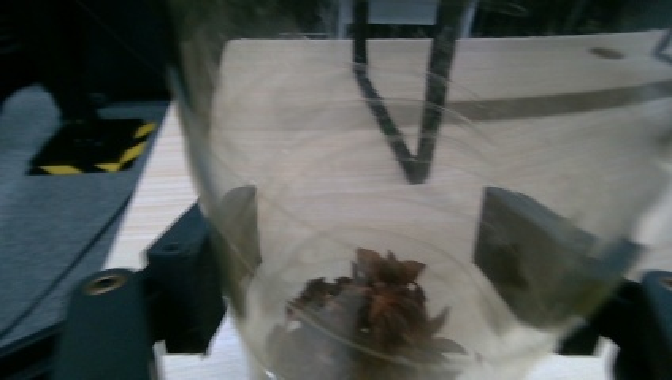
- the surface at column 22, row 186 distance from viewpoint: 114.9 cm
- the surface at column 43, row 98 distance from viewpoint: 158.9 cm
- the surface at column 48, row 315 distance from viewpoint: 81.9 cm
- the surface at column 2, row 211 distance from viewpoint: 106.2 cm
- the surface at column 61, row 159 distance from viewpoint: 125.0 cm
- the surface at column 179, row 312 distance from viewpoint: 7.0 cm
